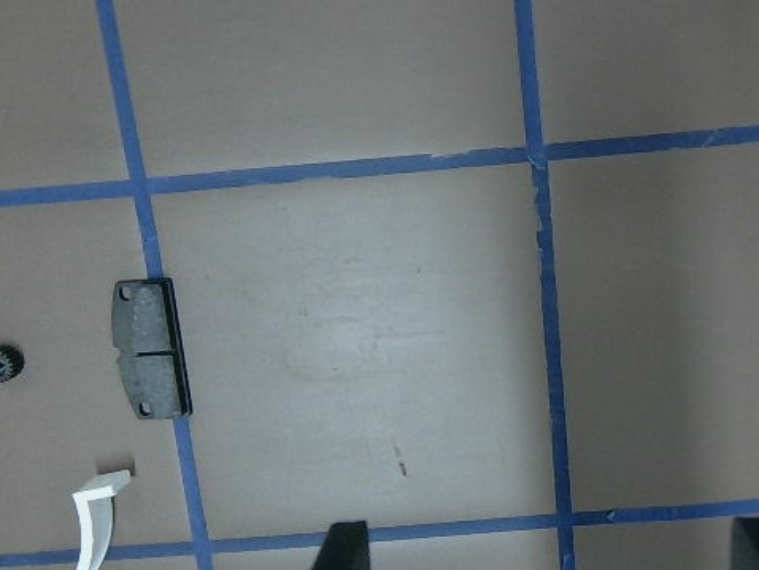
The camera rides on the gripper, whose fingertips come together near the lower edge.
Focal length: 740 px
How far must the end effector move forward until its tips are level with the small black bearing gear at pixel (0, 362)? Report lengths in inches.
11.7 in
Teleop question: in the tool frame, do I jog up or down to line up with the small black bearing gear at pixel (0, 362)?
Down
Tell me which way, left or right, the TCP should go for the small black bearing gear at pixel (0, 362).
Left
